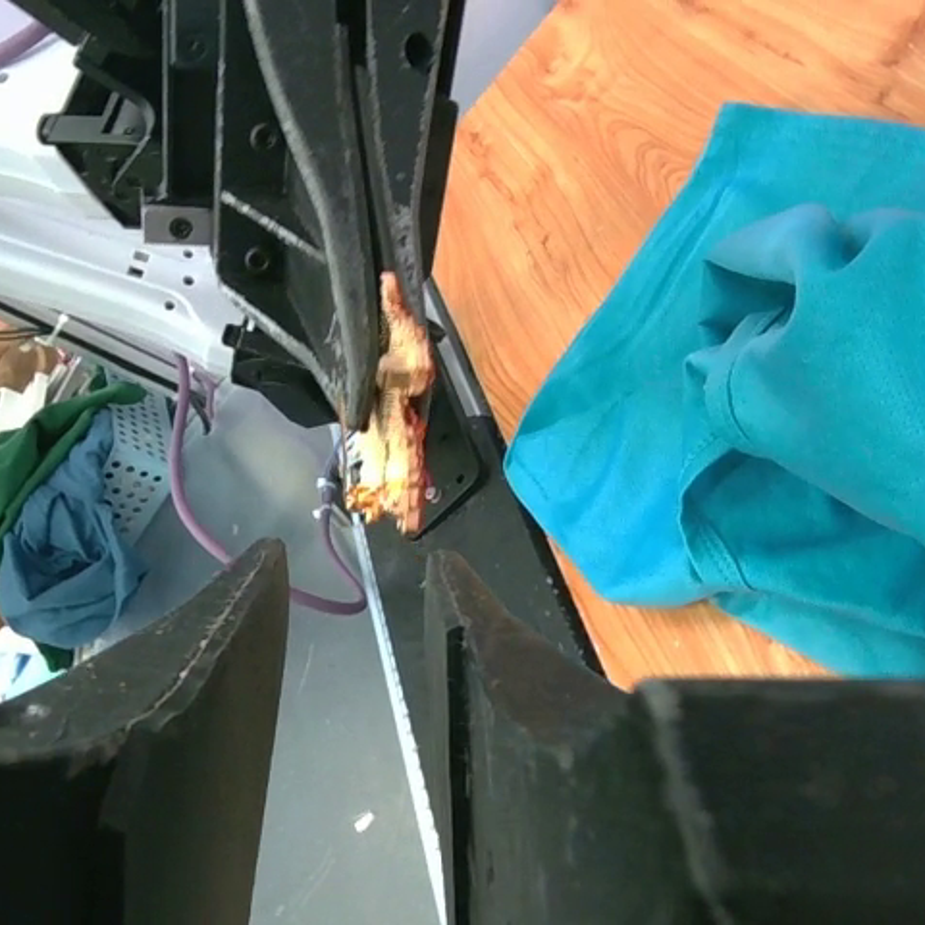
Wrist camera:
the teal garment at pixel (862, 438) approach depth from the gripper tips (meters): 0.060
